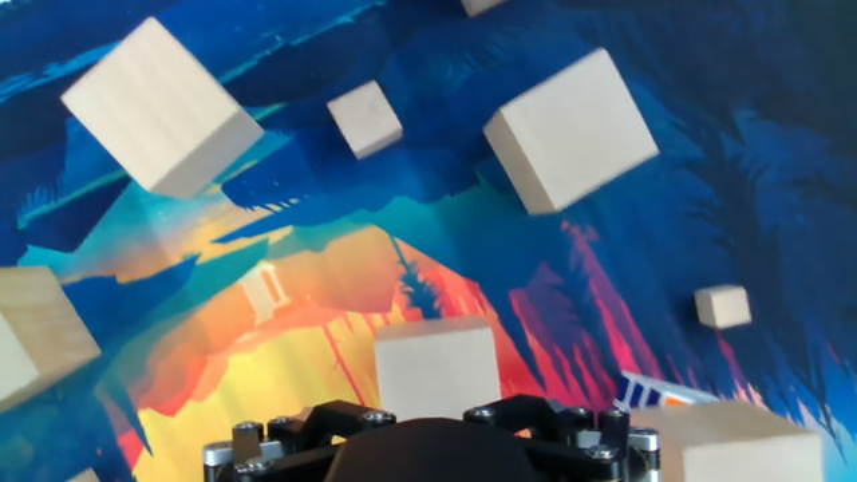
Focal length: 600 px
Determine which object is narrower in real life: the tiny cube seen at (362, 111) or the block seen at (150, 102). the tiny cube
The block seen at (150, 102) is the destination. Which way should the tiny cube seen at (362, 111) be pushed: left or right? left
